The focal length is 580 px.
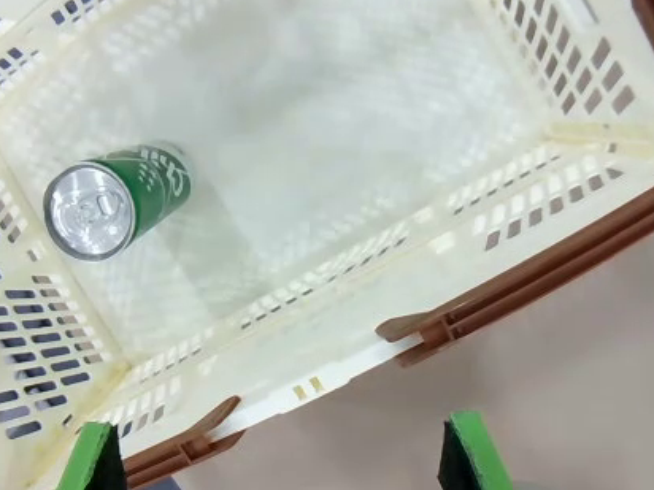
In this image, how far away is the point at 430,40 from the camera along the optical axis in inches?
14.56

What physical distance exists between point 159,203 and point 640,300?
354mm

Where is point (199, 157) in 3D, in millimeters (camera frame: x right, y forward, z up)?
(-89, 397, 62)

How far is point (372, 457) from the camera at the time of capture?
44.1cm

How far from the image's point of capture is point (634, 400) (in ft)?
1.374

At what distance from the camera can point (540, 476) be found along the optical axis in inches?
17.26

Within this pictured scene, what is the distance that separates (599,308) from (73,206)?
14.43 inches

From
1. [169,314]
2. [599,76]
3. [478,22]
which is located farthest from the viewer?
[169,314]

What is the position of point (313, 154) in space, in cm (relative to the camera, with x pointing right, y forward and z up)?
(-0.9, 39.2, 6.2)

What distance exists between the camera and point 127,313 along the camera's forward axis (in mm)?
422

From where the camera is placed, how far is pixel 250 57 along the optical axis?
1.244 feet

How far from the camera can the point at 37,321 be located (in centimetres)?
35.8

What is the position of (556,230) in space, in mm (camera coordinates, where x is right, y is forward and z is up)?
(87, 207, 6)

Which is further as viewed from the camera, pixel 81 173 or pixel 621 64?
pixel 81 173

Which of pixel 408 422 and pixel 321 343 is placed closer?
pixel 321 343

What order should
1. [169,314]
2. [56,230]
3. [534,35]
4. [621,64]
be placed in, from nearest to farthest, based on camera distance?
[621,64] < [56,230] < [534,35] < [169,314]

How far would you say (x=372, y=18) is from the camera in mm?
369

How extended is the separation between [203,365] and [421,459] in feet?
0.695

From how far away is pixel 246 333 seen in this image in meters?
0.359

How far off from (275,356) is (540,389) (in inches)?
9.97

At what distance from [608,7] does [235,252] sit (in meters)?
0.294

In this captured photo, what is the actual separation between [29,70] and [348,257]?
27.0cm

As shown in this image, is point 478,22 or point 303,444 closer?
point 478,22
